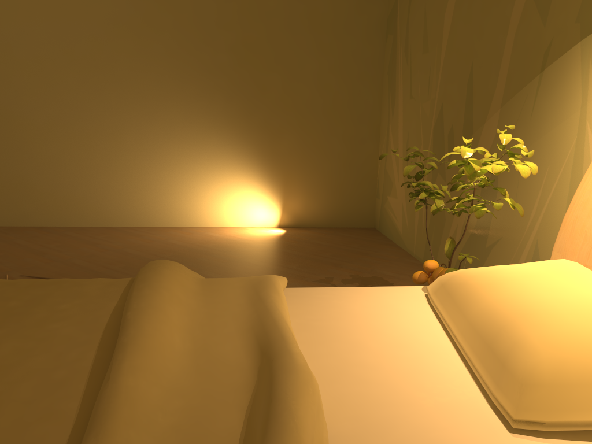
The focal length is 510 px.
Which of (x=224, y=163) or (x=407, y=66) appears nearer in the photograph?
(x=407, y=66)

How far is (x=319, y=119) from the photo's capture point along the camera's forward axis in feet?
14.5

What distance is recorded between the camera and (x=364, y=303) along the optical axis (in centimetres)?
160

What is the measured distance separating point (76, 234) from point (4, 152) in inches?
35.9

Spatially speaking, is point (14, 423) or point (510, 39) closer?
point (14, 423)

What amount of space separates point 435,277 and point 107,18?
3409 mm

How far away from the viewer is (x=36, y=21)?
400 cm

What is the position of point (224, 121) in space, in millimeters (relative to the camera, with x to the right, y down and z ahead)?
(-608, -852, 4332)

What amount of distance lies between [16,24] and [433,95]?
3216 mm

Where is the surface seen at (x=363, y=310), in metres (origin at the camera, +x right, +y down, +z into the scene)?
(0.20, 0.27, 1.54)

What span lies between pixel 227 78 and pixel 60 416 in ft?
12.2

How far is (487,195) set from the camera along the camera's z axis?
105 inches

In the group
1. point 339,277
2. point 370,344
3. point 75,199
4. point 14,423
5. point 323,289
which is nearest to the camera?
point 14,423

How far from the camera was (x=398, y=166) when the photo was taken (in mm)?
4050

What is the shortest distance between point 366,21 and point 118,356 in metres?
3.99

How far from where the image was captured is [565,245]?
176 centimetres

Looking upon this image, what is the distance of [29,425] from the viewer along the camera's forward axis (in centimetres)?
85

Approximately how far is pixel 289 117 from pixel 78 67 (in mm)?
1747

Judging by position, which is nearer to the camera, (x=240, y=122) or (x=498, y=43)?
(x=498, y=43)

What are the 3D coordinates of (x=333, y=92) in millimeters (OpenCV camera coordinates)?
(325, -1115, 4404)

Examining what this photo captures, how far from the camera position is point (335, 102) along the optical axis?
4.42 metres

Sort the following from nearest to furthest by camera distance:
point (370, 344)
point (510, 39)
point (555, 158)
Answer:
point (370, 344)
point (555, 158)
point (510, 39)

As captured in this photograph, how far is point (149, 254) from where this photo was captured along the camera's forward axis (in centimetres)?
355
